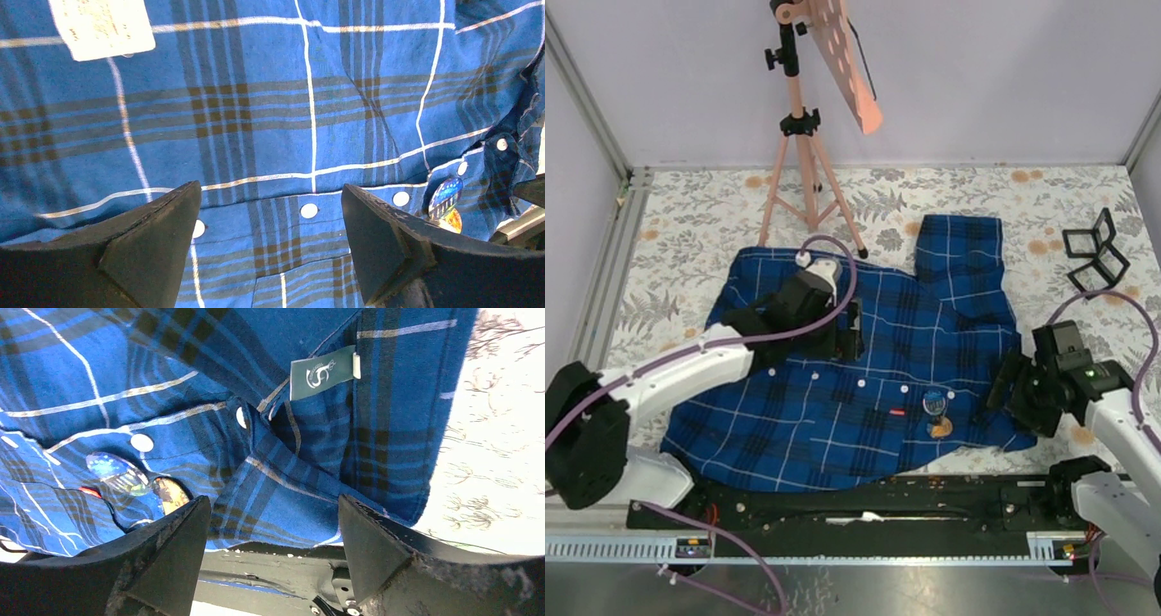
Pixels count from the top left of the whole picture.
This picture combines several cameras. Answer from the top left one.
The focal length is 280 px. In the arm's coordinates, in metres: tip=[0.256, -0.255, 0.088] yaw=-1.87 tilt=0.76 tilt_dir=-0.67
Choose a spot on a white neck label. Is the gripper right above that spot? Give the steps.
White neck label: at (102, 26)
Going straight down, the gripper lands at: (247, 172)
Offset right in the image ≈ -0.083 m
Offset up in the image ≈ 0.090 m
Image right, in the arm's axes = (cos(yaw), sin(yaw)) = (cos(-1.87), sin(-1.87)) = (-0.295, -0.956)
Image up, in the arm's axes = (-sin(yaw), cos(yaw)) = (0.956, -0.295)
Move = offset right × image right + offset up × image up = -0.083 × (-0.295, -0.956) + 0.090 × (0.956, -0.295) = (0.111, 0.053) m
Target = tip + move = (0.256, -0.255) + (0.111, 0.053) = (0.367, -0.202) m
Distance to move = √(0.111² + 0.053²) = 0.123 m
Lined up (within 0.02 m)? 0.123 ≥ 0.02, so no
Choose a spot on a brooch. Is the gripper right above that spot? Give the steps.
Brooch: at (446, 204)
Going straight down, the gripper lands at: (247, 172)
Offset right in the image ≈ 0.180 m
Offset up in the image ≈ -0.041 m
Image right, in the arm's axes = (cos(yaw), sin(yaw)) = (cos(-1.87), sin(-1.87)) = (-0.295, -0.956)
Image up, in the arm's axes = (-sin(yaw), cos(yaw)) = (0.956, -0.295)
Move = offset right × image right + offset up × image up = 0.180 × (-0.295, -0.956) + (-0.041) × (0.956, -0.295) = (-0.092, -0.160) m
Target = tip + move = (0.256, -0.255) + (-0.092, -0.160) = (0.164, -0.415) m
Distance to move = √((-0.092)² + (-0.160)²) = 0.185 m
Lined up (within 0.02 m)? 0.185 ≥ 0.02, so no
